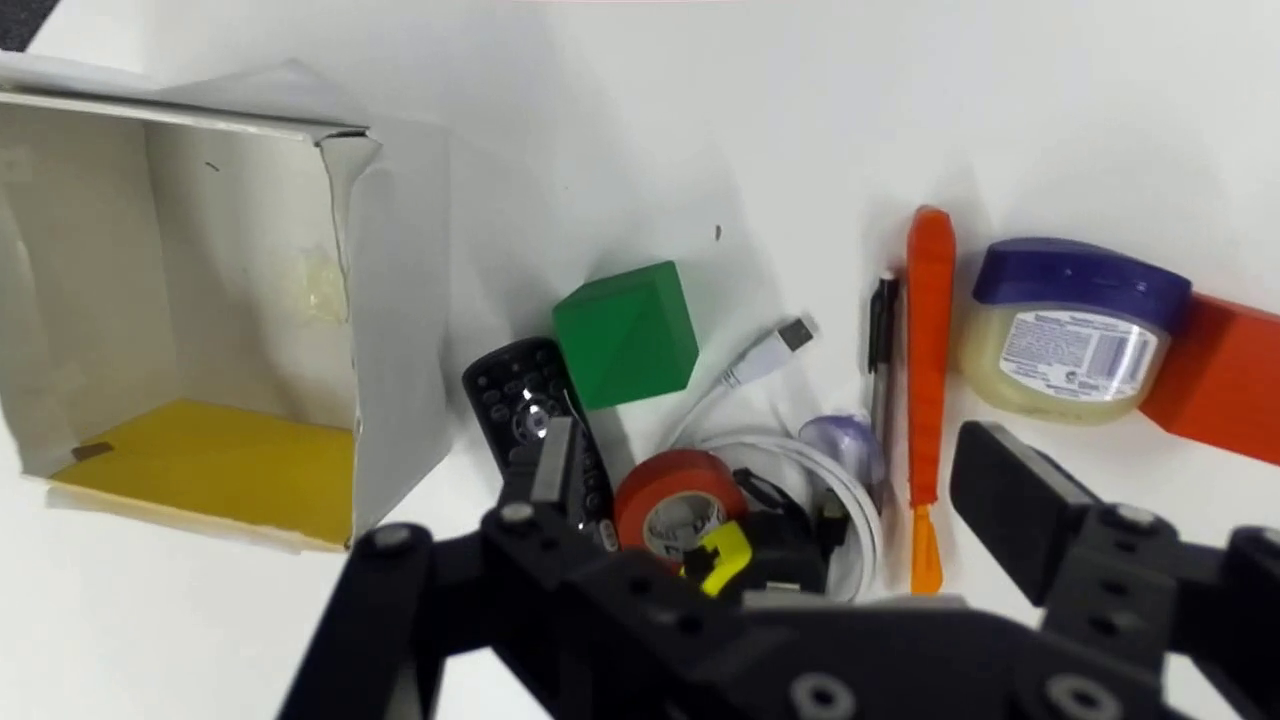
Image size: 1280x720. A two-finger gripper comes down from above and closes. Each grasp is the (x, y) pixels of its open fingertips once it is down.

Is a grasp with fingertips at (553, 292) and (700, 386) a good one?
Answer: Yes

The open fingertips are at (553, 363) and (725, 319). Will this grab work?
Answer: Yes

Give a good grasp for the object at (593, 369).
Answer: [[581, 264], [673, 400]]

